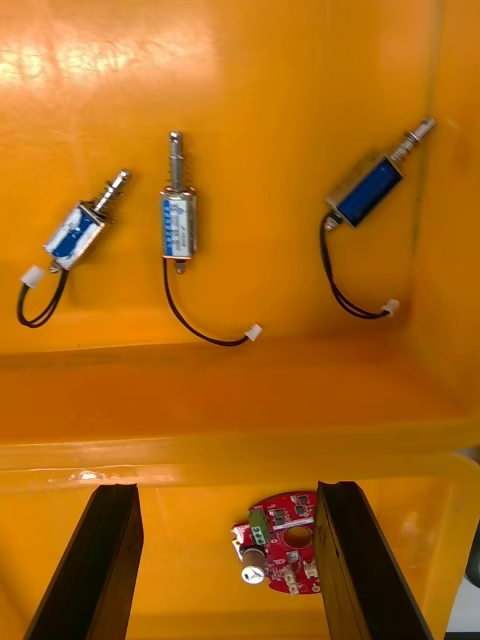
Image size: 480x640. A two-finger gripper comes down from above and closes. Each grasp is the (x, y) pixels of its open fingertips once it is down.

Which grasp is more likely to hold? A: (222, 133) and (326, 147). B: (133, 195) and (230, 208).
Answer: B

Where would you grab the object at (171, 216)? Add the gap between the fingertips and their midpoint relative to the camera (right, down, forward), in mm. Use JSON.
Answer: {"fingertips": [[142, 192], [221, 198]], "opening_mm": 36, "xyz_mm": [-22, -52, 177]}

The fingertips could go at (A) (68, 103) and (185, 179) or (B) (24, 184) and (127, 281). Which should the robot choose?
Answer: B

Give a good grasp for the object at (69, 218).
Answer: [[59, 187], [126, 244]]

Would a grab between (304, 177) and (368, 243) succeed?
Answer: Yes

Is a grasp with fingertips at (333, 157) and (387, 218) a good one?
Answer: Yes

